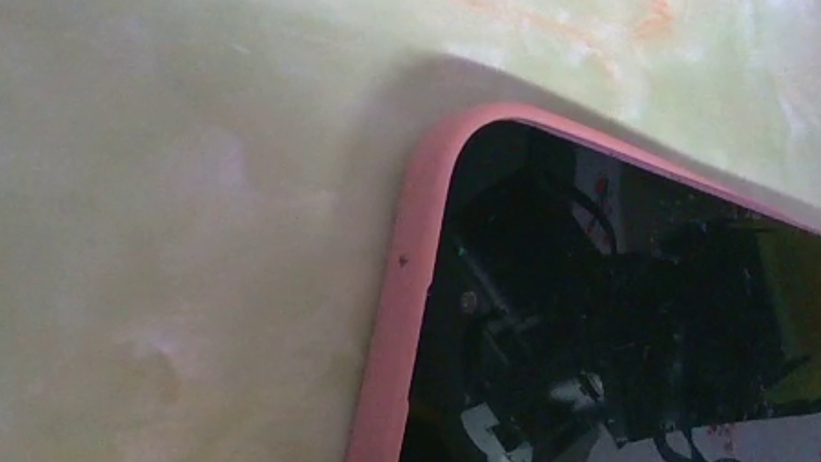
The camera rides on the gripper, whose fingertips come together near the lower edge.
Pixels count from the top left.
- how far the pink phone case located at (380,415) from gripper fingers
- approx. 0.8 centimetres
